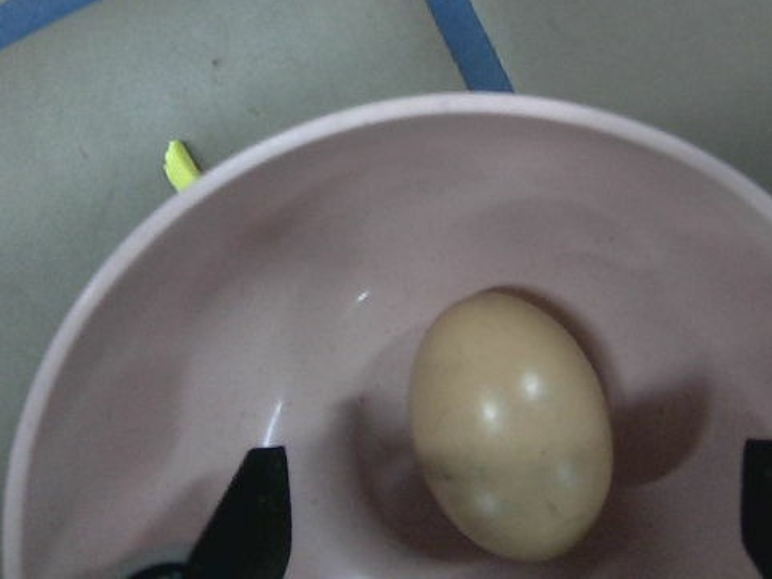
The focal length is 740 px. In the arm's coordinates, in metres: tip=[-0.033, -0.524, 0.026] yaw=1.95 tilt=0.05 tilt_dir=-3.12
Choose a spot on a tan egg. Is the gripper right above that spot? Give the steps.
Tan egg: at (510, 424)
Going straight down, the gripper lands at: (510, 463)
Error right in the picture ≈ 0.000 m
Error up in the picture ≈ 0.011 m
Picture right, in the arm's axes = (cos(yaw), sin(yaw)) = (cos(1.95), sin(1.95)) = (-0.370, 0.929)
Picture up, in the arm's axes = (-sin(yaw), cos(yaw)) = (-0.929, -0.370)
Move = error right × picture right + error up × picture up = 0.000 × (-0.370, 0.929) + 0.011 × (-0.929, -0.370) = (-0.010, -0.004) m
Goal = tip + move = (-0.033, -0.524) + (-0.010, -0.004) = (-0.043, -0.528) m
Distance to move = √((-0.010)² + (-0.004)²) = 0.011 m
Lined up (within 0.02 m)? 0.011 < 0.02, so yes
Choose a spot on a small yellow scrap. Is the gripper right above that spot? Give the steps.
Small yellow scrap: at (176, 165)
Going straight down, the gripper lands at: (510, 463)
Error right in the picture ≈ -0.079 m
Error up in the picture ≈ 0.065 m
Picture right, in the arm's axes = (cos(yaw), sin(yaw)) = (cos(1.95), sin(1.95)) = (-0.370, 0.929)
Picture up, in the arm's axes = (-sin(yaw), cos(yaw)) = (-0.929, -0.370)
Move = error right × picture right + error up × picture up = -0.079 × (-0.370, 0.929) + 0.065 × (-0.929, -0.370) = (-0.031, -0.097) m
Goal = tip + move = (-0.033, -0.524) + (-0.031, -0.097) = (-0.064, -0.621) m
Distance to move = √((-0.031)² + (-0.097)²) = 0.102 m
Lined up (within 0.02 m)? 0.102 ≥ 0.02, so no
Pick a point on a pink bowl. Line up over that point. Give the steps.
Pink bowl: at (223, 291)
Going straight down, the gripper lands at: (510, 463)
Error right in the picture ≈ -0.060 m
Error up in the picture ≈ 0.039 m
Picture right, in the arm's axes = (cos(yaw), sin(yaw)) = (cos(1.95), sin(1.95)) = (-0.370, 0.929)
Picture up, in the arm's axes = (-sin(yaw), cos(yaw)) = (-0.929, -0.370)
Move = error right × picture right + error up × picture up = -0.060 × (-0.370, 0.929) + 0.039 × (-0.929, -0.370) = (-0.014, -0.070) m
Goal = tip + move = (-0.033, -0.524) + (-0.014, -0.070) = (-0.047, -0.594) m
Distance to move = √((-0.014)² + (-0.070)²) = 0.071 m
Lined up already (within 0.02 m)? 0.071 ≥ 0.02, so no
